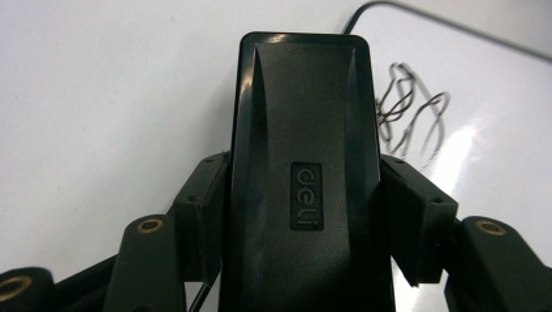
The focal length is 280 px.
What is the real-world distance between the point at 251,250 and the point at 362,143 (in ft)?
0.145

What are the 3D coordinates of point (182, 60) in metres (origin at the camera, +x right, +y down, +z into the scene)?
(-0.053, -0.055, 0.161)

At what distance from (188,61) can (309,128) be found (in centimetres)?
10.7

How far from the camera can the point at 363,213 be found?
0.256 ft

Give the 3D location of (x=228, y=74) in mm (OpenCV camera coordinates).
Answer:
(-27, -45, 157)

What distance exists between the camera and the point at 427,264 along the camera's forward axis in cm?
6.8

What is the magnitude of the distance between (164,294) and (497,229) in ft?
0.228

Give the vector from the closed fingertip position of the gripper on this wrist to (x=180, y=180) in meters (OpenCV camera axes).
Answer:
(-0.056, 0.004, 0.023)

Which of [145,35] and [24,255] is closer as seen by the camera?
[24,255]

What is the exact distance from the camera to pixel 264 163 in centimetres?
8.2

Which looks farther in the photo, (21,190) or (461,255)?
(21,190)

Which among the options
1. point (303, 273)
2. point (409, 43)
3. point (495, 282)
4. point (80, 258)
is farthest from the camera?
point (409, 43)

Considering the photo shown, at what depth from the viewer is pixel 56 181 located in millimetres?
137

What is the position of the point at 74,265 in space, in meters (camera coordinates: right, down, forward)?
(-0.089, 0.048, 0.124)

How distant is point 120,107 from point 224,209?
107 millimetres

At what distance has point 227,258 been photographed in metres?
0.074

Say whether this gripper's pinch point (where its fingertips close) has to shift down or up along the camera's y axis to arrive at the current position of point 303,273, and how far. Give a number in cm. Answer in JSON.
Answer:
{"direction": "down", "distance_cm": 2.3}

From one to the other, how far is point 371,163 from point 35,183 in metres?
0.156

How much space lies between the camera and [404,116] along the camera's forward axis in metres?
0.143

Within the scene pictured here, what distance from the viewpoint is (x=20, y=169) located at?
14.0 centimetres

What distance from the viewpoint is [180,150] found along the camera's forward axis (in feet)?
0.466

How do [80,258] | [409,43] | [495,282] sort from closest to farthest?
[495,282] < [80,258] < [409,43]

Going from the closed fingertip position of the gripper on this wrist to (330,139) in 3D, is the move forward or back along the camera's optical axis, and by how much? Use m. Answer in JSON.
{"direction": "back", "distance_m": 0.029}

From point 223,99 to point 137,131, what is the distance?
0.047 metres

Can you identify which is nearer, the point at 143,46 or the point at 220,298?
the point at 220,298

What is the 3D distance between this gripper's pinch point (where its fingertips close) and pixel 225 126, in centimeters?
5.3

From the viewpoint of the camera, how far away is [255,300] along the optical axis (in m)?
0.071
